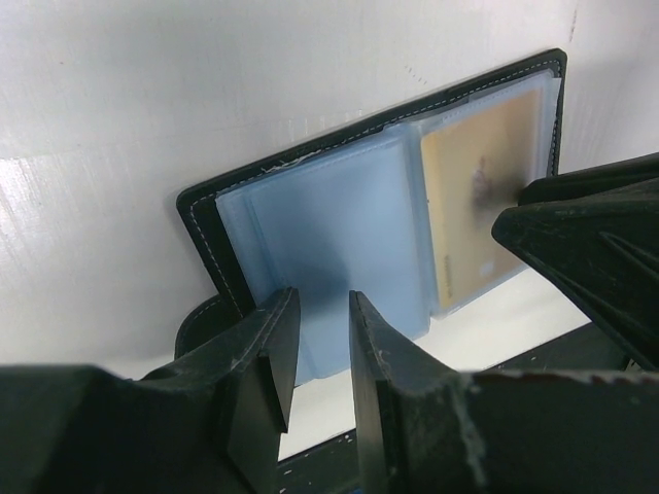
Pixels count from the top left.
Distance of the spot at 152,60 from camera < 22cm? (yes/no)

yes

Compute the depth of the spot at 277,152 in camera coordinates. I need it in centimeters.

It's roughly 13.1cm from the lens.

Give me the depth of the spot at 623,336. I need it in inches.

Close to 4.9in.

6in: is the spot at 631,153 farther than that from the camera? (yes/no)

yes

